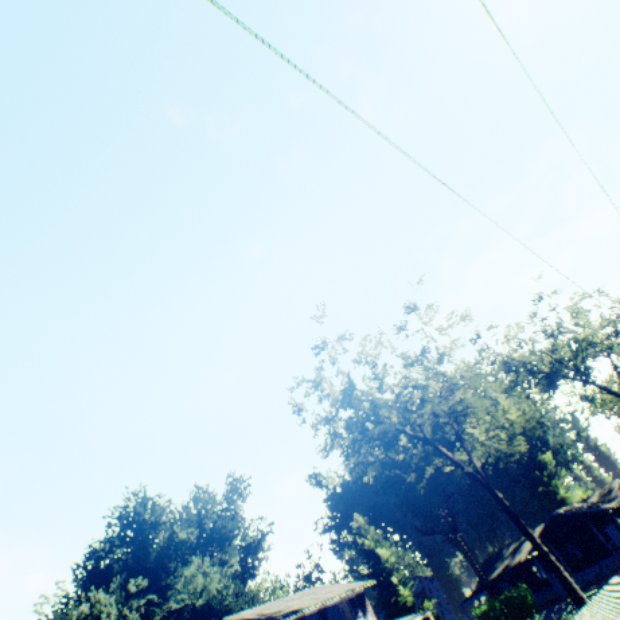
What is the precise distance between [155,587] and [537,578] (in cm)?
4536

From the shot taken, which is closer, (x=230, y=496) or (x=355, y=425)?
(x=355, y=425)

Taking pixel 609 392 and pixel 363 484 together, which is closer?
pixel 609 392

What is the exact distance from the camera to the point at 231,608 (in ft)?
149

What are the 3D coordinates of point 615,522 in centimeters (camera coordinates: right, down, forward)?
(3396, 2409, 5127)

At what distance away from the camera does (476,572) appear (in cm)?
7863

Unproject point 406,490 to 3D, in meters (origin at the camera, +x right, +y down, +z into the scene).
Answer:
(16.16, 31.24, 75.57)

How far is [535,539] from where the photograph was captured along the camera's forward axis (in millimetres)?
28694

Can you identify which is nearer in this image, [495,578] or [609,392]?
[609,392]

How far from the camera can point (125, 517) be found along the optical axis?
51.5 meters

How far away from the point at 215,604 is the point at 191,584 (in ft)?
11.2

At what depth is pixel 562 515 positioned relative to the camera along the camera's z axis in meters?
50.3

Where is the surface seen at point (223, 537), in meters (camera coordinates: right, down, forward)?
(-10.72, 27.88, 52.03)

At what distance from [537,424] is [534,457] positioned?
235 inches

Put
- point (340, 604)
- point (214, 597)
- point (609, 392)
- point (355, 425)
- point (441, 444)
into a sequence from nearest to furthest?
1. point (355, 425)
2. point (340, 604)
3. point (214, 597)
4. point (609, 392)
5. point (441, 444)

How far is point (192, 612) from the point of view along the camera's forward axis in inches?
1696

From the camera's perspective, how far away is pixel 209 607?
4483 centimetres

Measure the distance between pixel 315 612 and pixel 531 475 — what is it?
187 ft

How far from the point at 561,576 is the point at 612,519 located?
31.4 metres

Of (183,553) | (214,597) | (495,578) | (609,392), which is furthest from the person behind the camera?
(495,578)

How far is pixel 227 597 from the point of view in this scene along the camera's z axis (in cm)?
4203

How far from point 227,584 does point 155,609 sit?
8773 mm

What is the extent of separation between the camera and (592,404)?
68743mm
